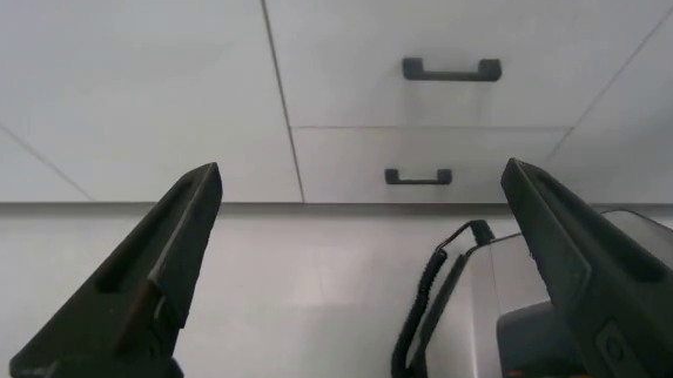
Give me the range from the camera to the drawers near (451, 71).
About 0.441 meters

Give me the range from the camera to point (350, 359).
About 0.709 meters

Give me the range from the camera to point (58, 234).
About 0.843 meters

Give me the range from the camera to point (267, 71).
About 0.440 meters

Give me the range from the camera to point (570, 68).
About 0.436 meters

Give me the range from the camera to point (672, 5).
About 0.365 meters

